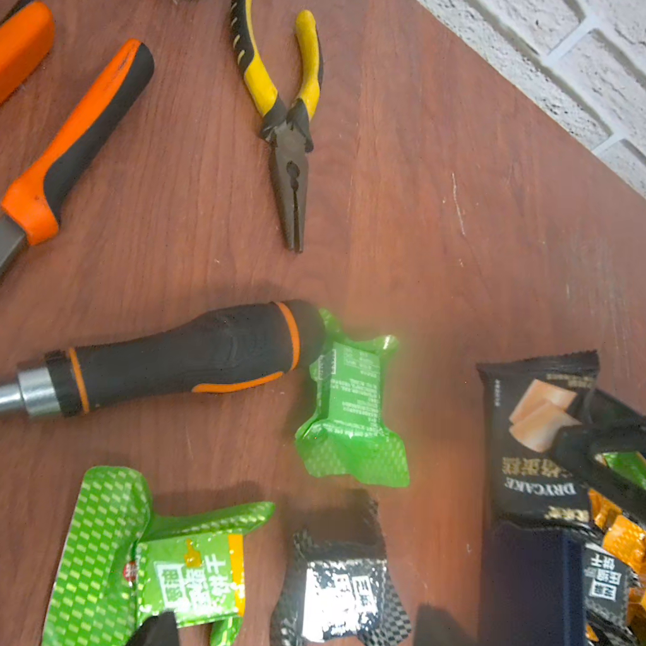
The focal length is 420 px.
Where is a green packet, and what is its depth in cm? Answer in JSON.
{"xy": [345, 440], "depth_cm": 21.3}
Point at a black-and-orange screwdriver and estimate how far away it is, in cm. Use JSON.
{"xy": [240, 345], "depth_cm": 18.0}
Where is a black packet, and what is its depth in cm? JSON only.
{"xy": [538, 497], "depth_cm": 20.1}
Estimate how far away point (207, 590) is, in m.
0.17
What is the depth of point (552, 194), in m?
0.43
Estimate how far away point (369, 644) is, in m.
0.21
